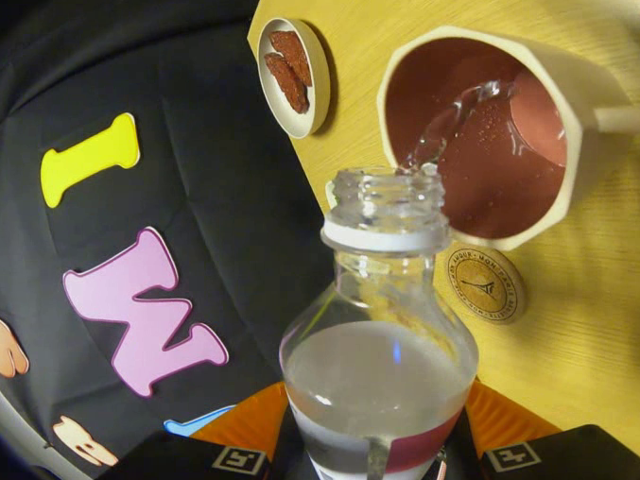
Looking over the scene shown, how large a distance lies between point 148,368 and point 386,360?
28.05 inches

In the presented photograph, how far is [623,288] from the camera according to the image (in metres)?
0.12

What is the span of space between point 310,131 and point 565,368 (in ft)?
1.40

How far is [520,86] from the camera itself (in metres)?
0.12

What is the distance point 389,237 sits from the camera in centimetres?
7.8

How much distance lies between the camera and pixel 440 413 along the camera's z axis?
2.90 inches

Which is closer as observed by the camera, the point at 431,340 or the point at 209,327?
the point at 431,340

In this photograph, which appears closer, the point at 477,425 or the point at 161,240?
the point at 477,425

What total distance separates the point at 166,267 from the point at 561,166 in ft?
2.20

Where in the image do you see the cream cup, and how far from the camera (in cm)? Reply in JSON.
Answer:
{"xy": [569, 115], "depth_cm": 4.8}

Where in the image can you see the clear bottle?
[378, 370]

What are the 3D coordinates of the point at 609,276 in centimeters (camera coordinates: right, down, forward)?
(18.2, 2.5, 13.2)

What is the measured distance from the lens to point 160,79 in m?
0.61

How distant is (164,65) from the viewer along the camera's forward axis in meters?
0.62

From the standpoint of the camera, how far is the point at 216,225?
0.63 metres

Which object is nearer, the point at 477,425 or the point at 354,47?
the point at 477,425

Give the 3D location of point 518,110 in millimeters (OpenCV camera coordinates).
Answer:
(107, -87, 134)

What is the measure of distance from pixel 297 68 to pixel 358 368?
0.40m

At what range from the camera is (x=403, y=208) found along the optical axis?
0.08 m
